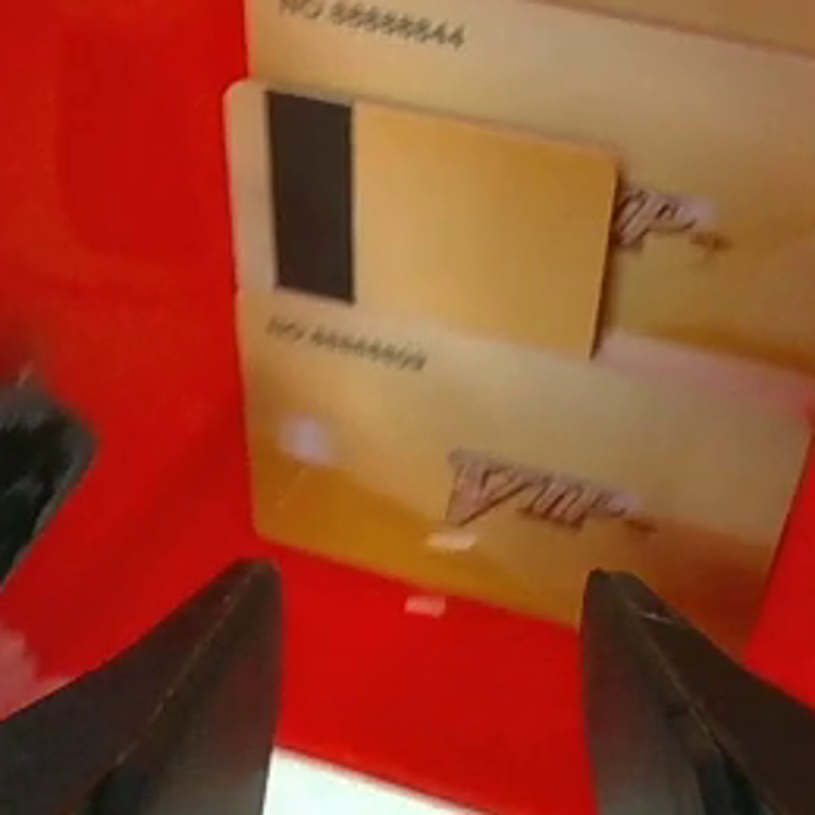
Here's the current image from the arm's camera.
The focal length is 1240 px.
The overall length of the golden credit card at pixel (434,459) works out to 83 millimetres.
